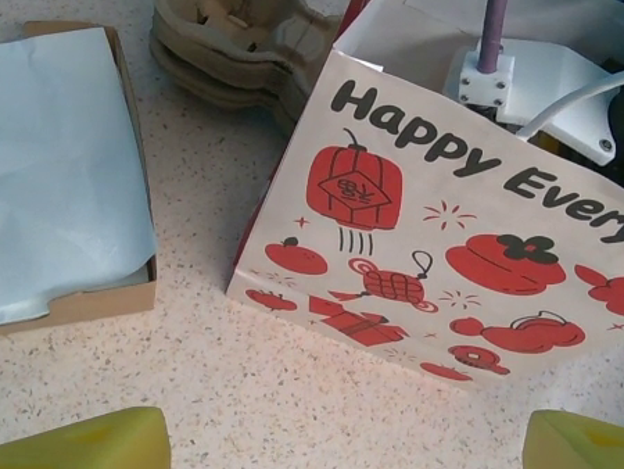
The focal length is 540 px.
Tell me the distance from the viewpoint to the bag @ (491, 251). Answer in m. Around 0.24 metres
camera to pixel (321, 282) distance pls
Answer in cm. Around 33 centimetres
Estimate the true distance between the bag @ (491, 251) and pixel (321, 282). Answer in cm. Around 12 centimetres
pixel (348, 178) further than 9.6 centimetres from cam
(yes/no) Yes
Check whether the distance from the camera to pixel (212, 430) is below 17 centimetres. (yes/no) No
